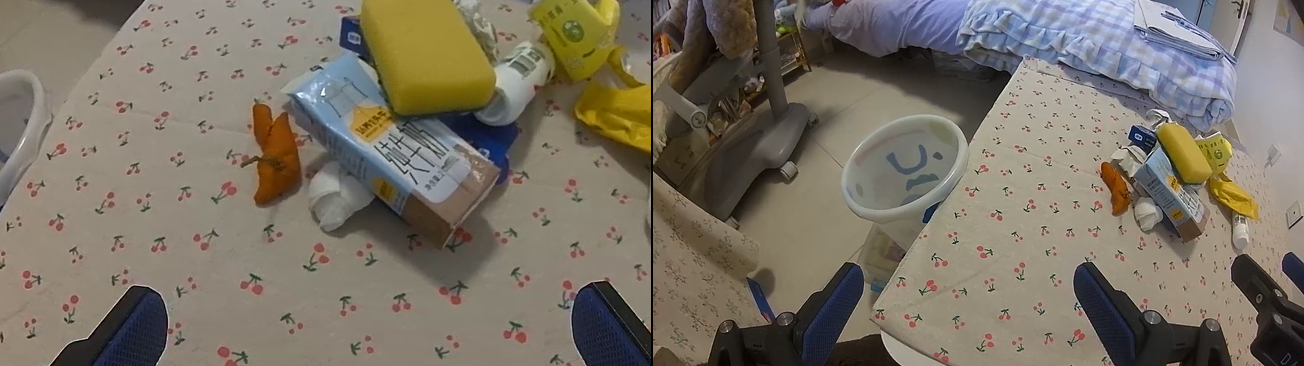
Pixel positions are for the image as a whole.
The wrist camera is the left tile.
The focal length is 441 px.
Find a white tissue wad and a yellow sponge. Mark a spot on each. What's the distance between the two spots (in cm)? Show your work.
White tissue wad: pixel (332, 203), depth ≈ 26.2 cm
Yellow sponge: pixel (424, 51), depth ≈ 25.8 cm
Offset in the image plane ≈ 10.6 cm
Depth offset = 26.2 - 25.8 = 0.4 cm
Straight-line distance = sqrt(offset in the image plane^2 + depth offset^2) = sqrt(10.6^2 + 0.4^2) = 10.6 cm
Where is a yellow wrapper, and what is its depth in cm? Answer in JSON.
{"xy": [647, 119], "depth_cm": 29.2}
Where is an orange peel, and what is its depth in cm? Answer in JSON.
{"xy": [277, 155], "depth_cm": 28.3}
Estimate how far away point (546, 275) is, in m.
0.25
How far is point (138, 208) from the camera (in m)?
0.27
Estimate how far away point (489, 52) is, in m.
0.34
